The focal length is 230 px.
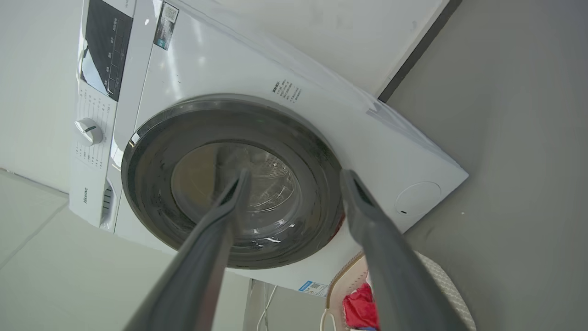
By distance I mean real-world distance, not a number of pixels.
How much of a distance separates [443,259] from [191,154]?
62.1 cm

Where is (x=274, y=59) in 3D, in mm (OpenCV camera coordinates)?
(-29, -173, 377)

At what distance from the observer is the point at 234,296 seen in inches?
52.16

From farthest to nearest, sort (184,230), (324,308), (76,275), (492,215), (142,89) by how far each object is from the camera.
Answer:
(76,275)
(324,308)
(184,230)
(492,215)
(142,89)

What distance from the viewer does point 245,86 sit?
1.295 feet

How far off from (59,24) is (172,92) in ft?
2.969

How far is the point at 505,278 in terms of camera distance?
1.327 ft

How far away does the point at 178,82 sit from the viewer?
1.285 ft

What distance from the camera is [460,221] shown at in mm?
523

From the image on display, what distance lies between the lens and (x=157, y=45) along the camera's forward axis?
36.3 centimetres

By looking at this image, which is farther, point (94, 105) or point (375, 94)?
point (375, 94)

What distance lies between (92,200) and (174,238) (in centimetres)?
22.1

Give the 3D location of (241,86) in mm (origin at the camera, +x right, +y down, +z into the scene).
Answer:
(-88, -133, 395)

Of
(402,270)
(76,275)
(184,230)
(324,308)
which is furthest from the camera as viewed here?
(76,275)

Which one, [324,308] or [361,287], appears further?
[324,308]

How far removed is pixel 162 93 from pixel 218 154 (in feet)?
0.517

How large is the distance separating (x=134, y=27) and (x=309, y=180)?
1.334ft

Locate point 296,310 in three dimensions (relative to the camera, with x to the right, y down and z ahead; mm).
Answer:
(22, 653, 990)

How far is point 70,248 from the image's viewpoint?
106.0 cm

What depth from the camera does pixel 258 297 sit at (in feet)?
4.599

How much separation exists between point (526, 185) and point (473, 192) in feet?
0.334

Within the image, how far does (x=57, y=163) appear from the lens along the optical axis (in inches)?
45.86

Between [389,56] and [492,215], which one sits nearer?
[492,215]
